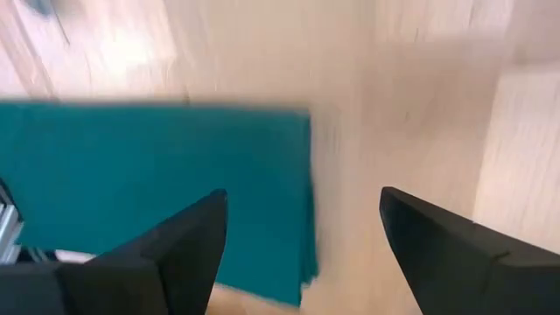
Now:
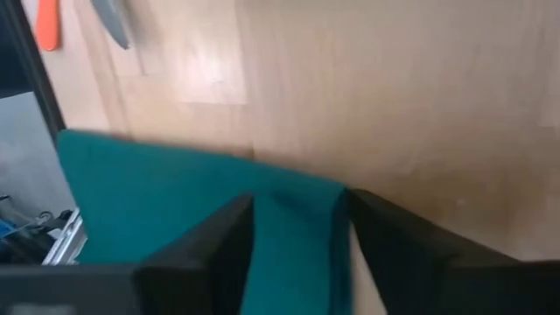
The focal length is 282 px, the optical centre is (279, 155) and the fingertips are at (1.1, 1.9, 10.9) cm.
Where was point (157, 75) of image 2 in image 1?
[82, 41]
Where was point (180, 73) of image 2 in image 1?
[107, 38]
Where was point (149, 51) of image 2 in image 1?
[69, 20]
